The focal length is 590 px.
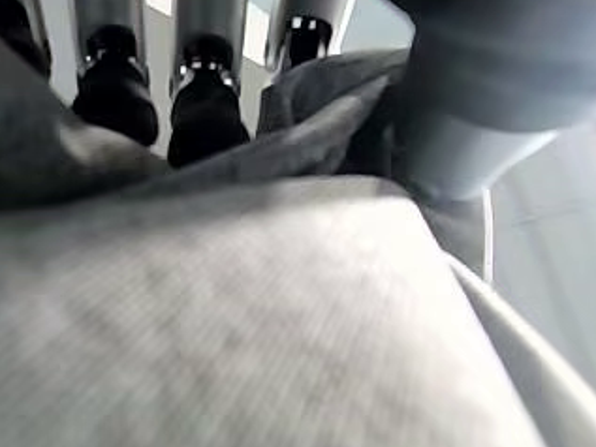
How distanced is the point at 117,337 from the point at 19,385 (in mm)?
10

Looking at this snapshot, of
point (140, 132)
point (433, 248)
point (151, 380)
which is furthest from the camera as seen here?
point (140, 132)

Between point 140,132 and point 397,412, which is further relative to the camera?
point 140,132

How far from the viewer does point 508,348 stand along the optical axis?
82 millimetres

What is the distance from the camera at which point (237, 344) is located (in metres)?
0.064

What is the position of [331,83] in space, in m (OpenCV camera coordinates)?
(0.006, -0.026, 0.109)

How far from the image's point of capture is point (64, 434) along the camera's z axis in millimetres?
52

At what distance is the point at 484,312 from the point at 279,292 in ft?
0.101

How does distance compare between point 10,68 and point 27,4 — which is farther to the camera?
point 27,4

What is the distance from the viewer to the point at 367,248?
0.258 ft

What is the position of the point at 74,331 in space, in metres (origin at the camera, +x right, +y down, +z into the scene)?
(-0.022, 0.011, 0.057)

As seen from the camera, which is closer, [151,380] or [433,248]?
[151,380]

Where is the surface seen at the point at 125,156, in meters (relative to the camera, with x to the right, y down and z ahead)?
(-0.024, -0.009, 0.080)

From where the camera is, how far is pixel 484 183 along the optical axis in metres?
0.101

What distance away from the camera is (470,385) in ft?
0.229

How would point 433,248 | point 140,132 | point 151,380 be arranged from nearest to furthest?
1. point 151,380
2. point 433,248
3. point 140,132

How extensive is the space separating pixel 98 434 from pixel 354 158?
62 millimetres

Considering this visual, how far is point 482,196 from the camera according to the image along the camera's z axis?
105 mm

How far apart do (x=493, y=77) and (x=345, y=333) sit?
36mm

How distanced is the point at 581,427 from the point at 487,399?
0.044 feet

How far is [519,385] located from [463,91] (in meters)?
0.037

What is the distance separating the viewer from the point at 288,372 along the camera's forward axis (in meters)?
0.064

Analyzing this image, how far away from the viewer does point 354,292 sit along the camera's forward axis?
0.073m
